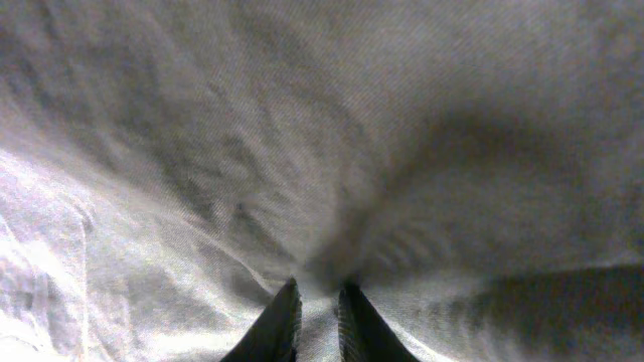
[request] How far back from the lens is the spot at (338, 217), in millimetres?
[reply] The spot at (338, 217) sits about 83 mm away.
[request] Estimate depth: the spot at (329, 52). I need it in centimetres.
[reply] About 6.0 cm from the camera.
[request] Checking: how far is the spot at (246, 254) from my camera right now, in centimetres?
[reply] It's roughly 11.3 cm from the lens.
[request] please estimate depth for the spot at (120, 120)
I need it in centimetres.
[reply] I'd estimate 10.1 cm.
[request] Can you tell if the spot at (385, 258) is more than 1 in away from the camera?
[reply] Yes.
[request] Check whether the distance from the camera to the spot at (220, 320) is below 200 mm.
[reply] Yes.
